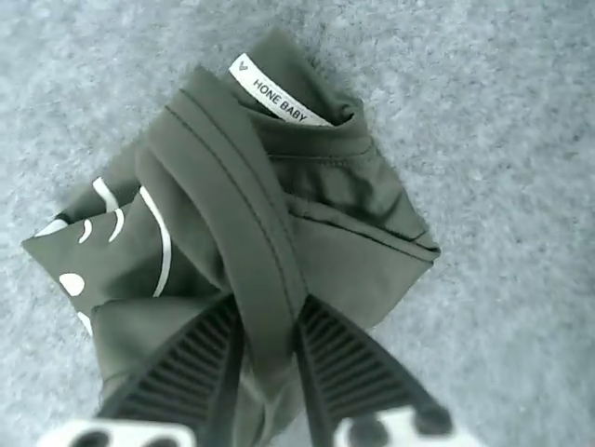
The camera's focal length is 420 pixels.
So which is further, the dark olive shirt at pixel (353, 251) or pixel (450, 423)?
dark olive shirt at pixel (353, 251)

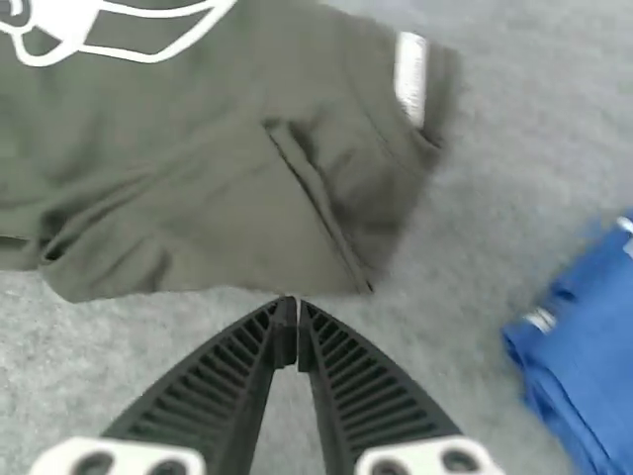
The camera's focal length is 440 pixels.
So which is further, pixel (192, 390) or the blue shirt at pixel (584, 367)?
blue shirt at pixel (584, 367)

